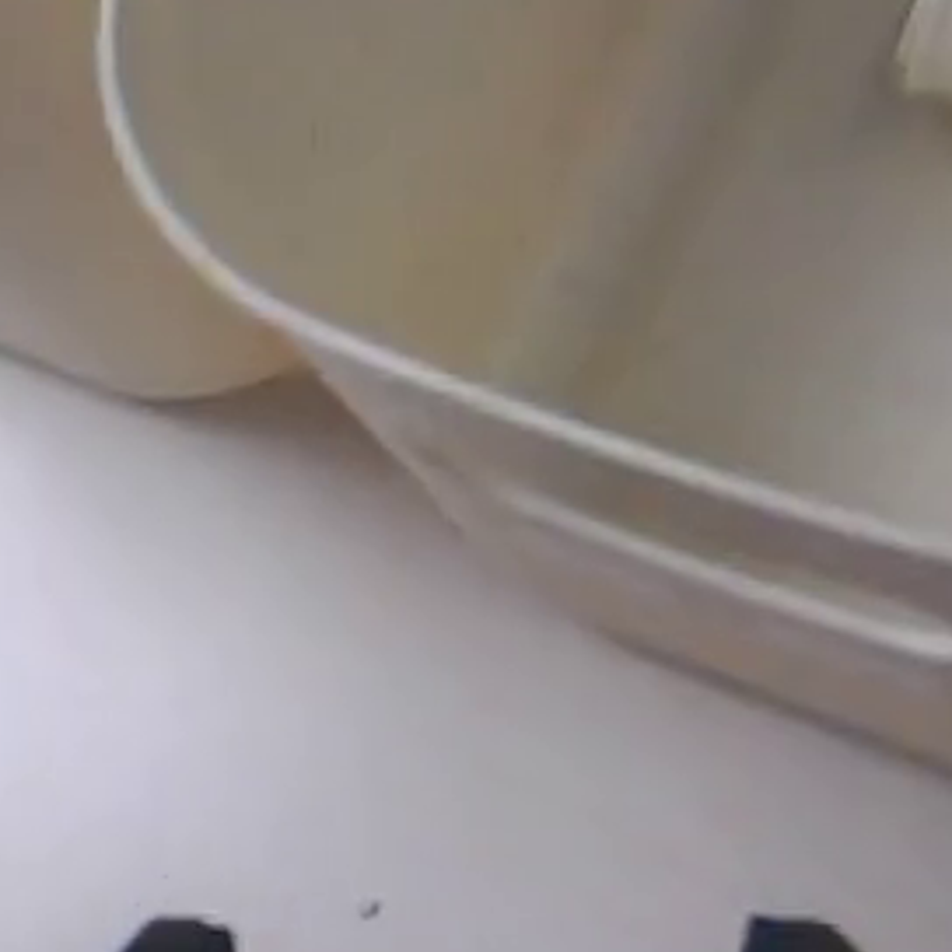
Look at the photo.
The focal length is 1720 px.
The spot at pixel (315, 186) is 9 cm above the work surface.
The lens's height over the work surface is 30 cm.
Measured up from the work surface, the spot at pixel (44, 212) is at 9 cm.
